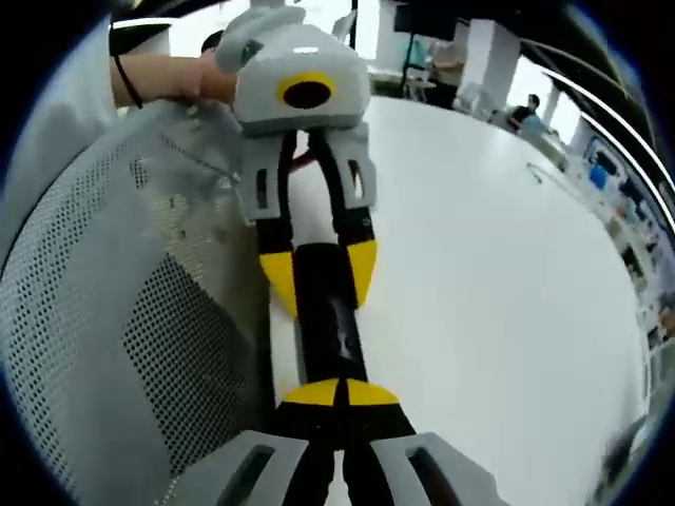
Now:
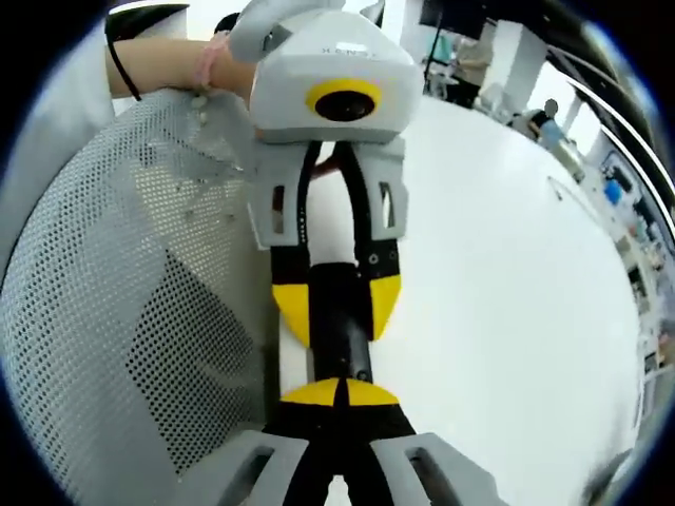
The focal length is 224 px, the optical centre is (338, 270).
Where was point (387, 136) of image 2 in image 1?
[349, 120]
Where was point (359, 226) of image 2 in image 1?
[334, 201]
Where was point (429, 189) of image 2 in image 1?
[406, 178]
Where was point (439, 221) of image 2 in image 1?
[416, 205]
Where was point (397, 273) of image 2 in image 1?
[372, 239]
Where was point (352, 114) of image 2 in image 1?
[314, 101]
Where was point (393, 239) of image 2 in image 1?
[365, 208]
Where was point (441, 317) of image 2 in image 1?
[424, 288]
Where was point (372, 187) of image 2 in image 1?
[343, 164]
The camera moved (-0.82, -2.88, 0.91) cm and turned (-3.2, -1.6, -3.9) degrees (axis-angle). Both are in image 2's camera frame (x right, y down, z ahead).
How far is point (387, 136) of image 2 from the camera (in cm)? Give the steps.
In image 1: (349, 120)
Lens distortion: too large to triangulate
Depth ≈ 9.9 cm
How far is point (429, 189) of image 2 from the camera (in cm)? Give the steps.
In image 1: (406, 178)
Lens distortion: too large to triangulate
Depth ≈ 25.1 cm
